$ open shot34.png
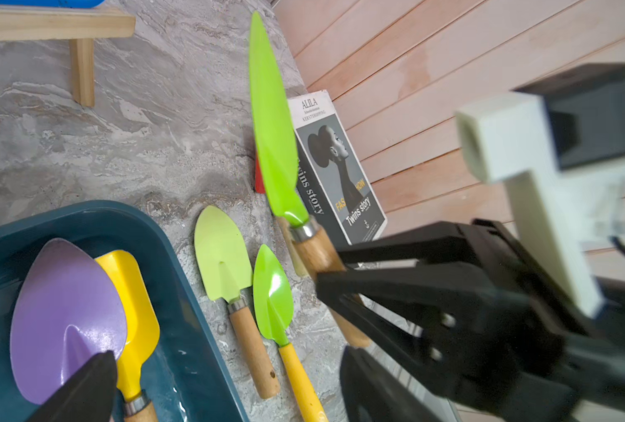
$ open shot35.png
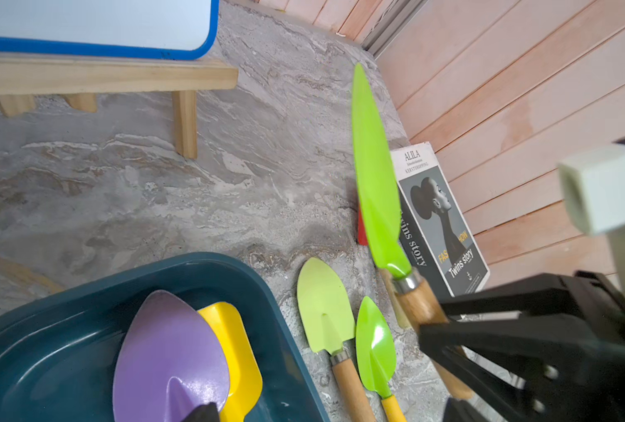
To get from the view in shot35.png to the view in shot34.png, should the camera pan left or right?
Right
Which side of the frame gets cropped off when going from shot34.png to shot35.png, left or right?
Right
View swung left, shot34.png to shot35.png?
Yes
